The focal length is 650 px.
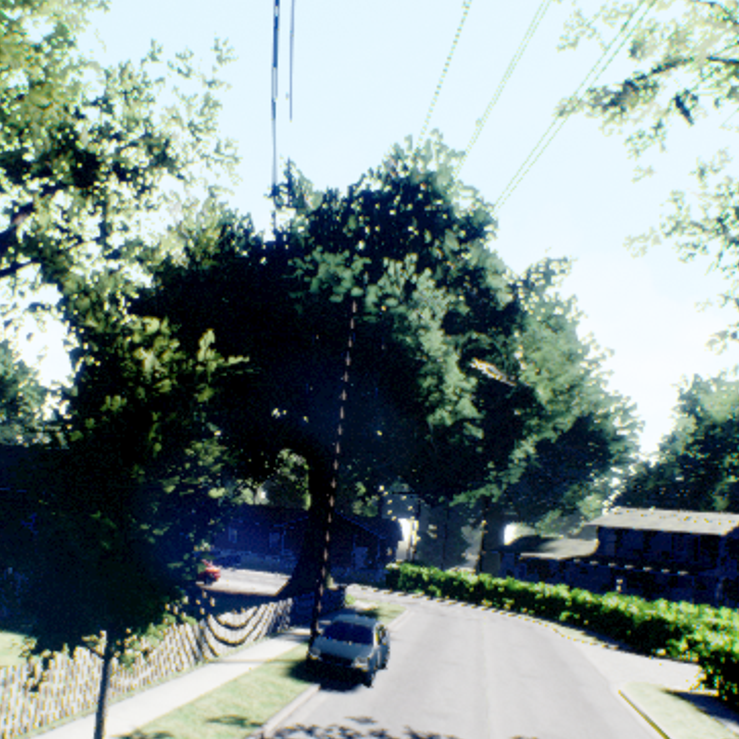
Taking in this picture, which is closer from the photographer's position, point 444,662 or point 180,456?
point 180,456

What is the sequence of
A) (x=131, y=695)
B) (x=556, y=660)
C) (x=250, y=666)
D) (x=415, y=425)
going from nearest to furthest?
(x=131, y=695), (x=250, y=666), (x=556, y=660), (x=415, y=425)

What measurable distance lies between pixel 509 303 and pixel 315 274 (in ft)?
57.3

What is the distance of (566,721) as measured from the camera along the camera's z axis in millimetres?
16676

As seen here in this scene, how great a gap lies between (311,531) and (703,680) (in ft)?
69.7

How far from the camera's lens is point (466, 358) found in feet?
135

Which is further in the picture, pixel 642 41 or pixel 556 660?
pixel 556 660

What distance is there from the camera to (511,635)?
33544 mm

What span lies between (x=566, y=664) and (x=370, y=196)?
27.4 m

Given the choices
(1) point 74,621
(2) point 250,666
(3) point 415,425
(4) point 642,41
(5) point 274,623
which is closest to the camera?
(1) point 74,621

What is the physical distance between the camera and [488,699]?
17995 millimetres

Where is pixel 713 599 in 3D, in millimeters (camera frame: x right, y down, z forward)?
(27988, 19173, 55013)

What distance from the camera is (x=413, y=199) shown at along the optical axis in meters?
42.5

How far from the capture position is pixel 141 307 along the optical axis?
30236 mm

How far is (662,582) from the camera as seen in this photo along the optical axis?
58.0 meters

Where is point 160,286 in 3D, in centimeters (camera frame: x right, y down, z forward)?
(-1075, -407, 3329)

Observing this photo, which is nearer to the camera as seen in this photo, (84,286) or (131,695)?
(84,286)

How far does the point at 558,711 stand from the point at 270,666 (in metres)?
8.20

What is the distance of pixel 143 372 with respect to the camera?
9.22 metres

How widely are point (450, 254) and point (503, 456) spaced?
42.9 feet

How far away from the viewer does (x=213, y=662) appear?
17.2 meters

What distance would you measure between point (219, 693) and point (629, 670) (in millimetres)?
19670

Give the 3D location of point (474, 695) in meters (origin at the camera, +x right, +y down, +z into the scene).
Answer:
(3.06, 9.52, 18.26)
